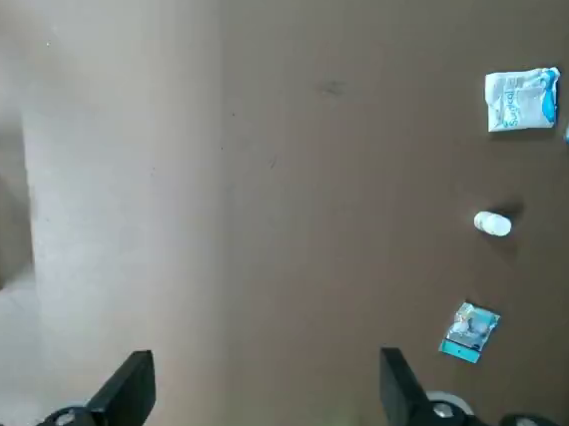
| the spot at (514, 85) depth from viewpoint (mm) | 603 |
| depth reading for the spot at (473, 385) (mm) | 685 |
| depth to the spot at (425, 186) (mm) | 629 |
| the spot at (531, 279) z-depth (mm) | 654 |
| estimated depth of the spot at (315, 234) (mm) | 641 |
